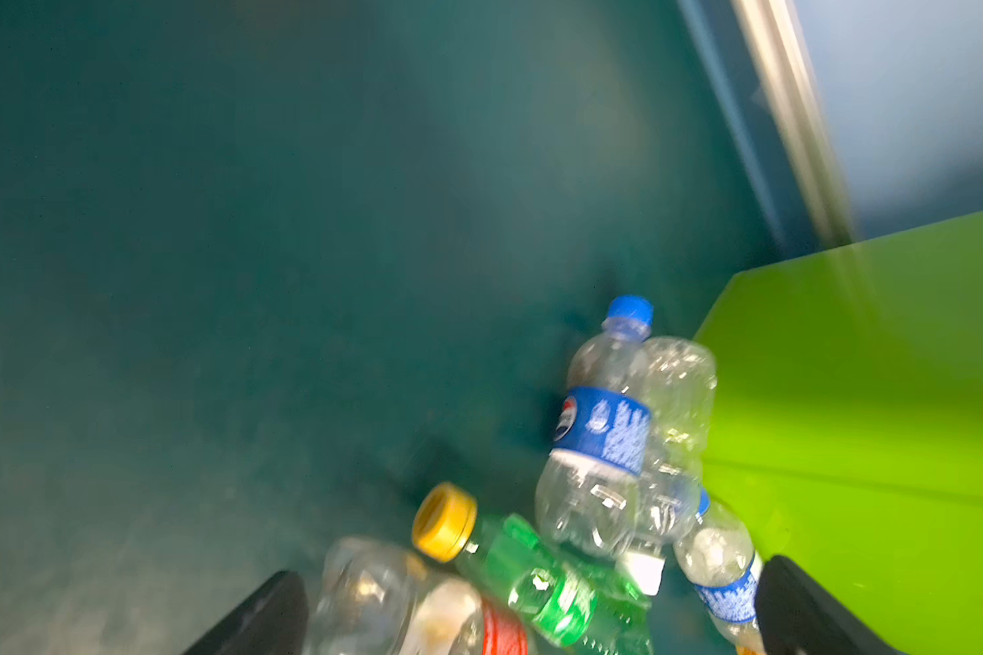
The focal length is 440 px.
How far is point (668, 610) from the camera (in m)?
0.370
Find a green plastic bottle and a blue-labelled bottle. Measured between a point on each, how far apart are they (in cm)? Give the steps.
Green plastic bottle: at (588, 616), depth ≈ 22.6 cm
Blue-labelled bottle: at (588, 492), depth ≈ 25.5 cm
Gap across the image ≈ 4.9 cm
Depth gap = 25.5 − 22.6 = 2.9 cm
Straight-line distance = √(gap across the image² + depth gap²) = √(4.9² + 2.9²) = 5.7 cm
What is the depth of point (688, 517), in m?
0.296
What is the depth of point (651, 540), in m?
0.297
